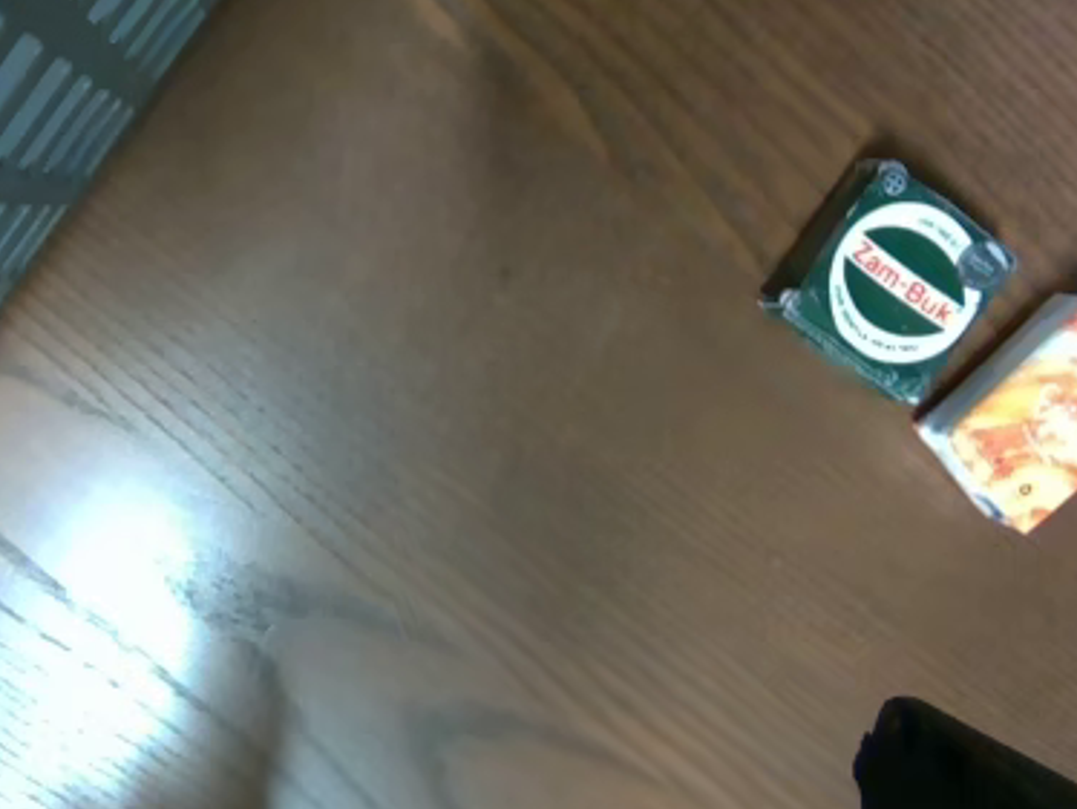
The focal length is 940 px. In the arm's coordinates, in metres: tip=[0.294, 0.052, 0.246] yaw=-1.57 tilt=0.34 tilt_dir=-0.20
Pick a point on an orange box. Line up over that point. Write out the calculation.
Orange box: at (1058, 404)
Where the gripper would land: (352, 431)
Gap right in the image: about 0.250 m
Gap up in the image: about 0.014 m
Image right, in the arm's axes = (cos(yaw), sin(yaw)) = (cos(-1.57), sin(-1.57)) = (0.001, -1.000)
Image up, in the arm's axes = (-sin(yaw), cos(yaw)) = (1.000, 0.001)
Move = gap right * image right + gap up * image up = 0.250 * (0.001, -1.000) + 0.014 * (1.000, 0.001) = (0.014, -0.250) m
New position = tip + move = (0.294, 0.052) + (0.014, -0.250) = (0.308, -0.198) m
Distance to move = sqrt(0.014^2 + (-0.250)^2) = 0.250 m
Lined up before the move (within 0.02 m)? 0.250 >= 0.02, so no
